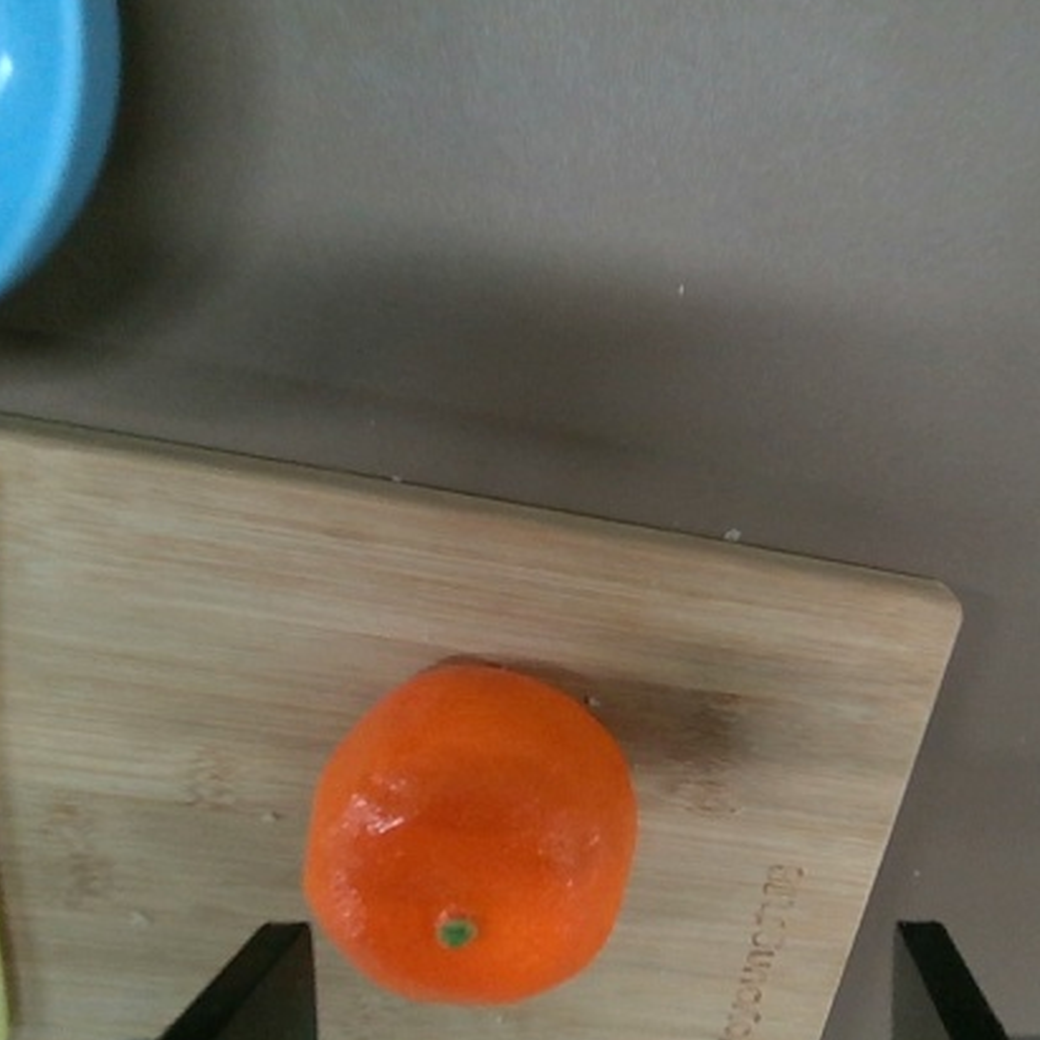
Width-wise, the orange comes in at three inches.
The wooden cutting board at [201, 613] and the orange at [471, 838] are four inches apart.
The range from the camera to the orange is eight inches.
The camera sees the wooden cutting board at a depth of nine inches.
